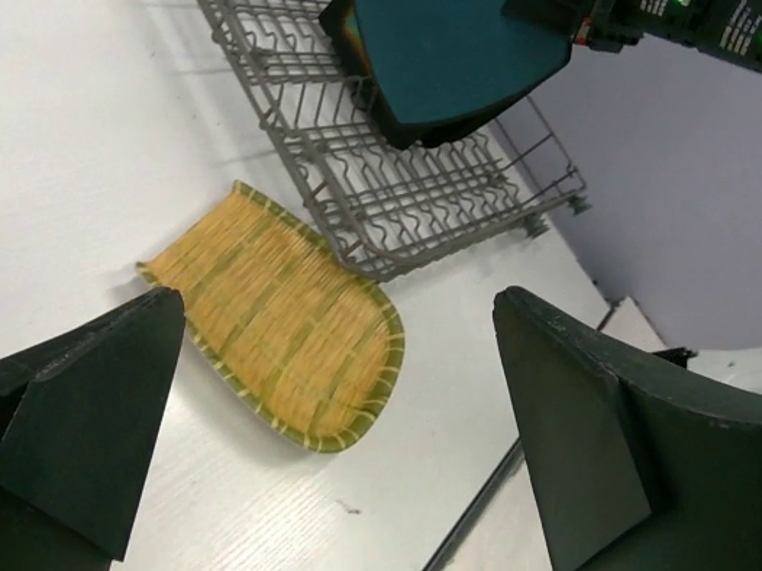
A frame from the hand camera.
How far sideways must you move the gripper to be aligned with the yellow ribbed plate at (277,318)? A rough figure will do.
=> To be in line with the yellow ribbed plate at (277,318), the fingertips should slide 61 mm to the left.
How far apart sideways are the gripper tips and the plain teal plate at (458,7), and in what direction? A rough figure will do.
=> With respect to the gripper tips, the lateral displacement of the plain teal plate at (458,7) is 92 mm to the right.
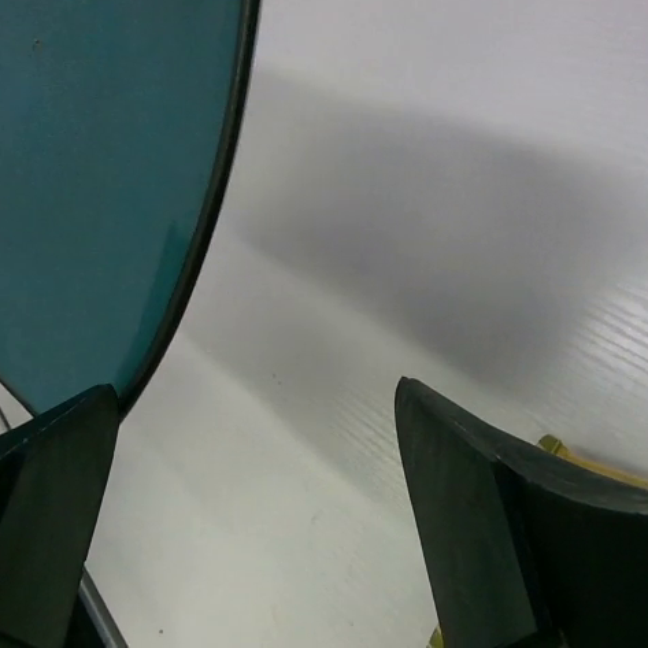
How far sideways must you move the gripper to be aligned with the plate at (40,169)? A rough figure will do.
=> To be in line with the plate at (40,169), the fingertips should slide 67 mm to the left.
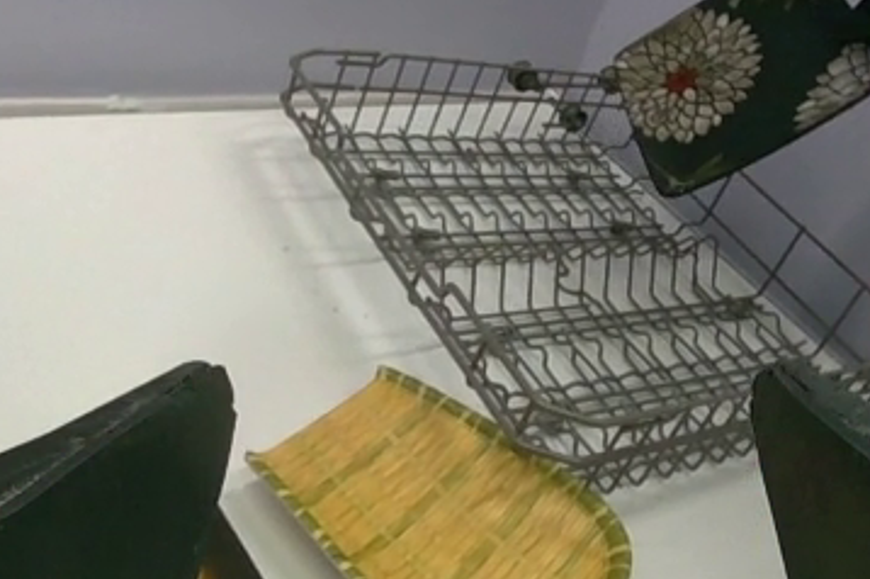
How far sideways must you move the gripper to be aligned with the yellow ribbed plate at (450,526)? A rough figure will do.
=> To be in line with the yellow ribbed plate, the fingertips should slide 41 mm to the left.
